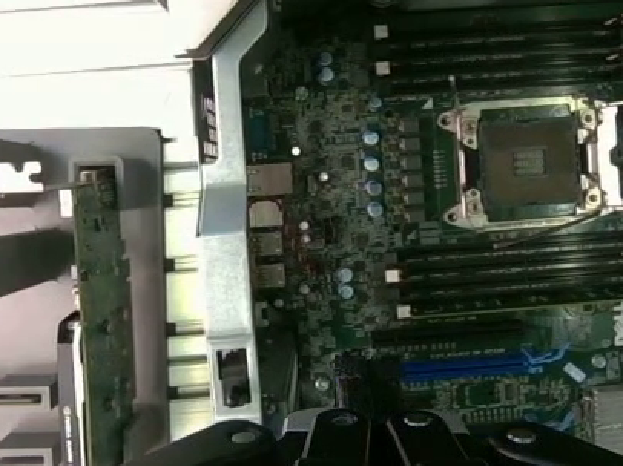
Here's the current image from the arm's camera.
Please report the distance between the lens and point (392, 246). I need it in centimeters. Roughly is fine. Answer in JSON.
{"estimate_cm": 35}
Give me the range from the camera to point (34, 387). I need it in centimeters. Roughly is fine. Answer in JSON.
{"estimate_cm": 35}
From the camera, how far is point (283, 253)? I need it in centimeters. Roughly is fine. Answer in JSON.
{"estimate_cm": 34}
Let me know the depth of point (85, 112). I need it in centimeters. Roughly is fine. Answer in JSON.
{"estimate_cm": 37}
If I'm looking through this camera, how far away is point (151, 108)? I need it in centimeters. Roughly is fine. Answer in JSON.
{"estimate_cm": 37}
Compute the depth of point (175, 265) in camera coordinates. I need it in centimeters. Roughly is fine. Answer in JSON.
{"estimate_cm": 38}
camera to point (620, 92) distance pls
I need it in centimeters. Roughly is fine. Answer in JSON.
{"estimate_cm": 34}
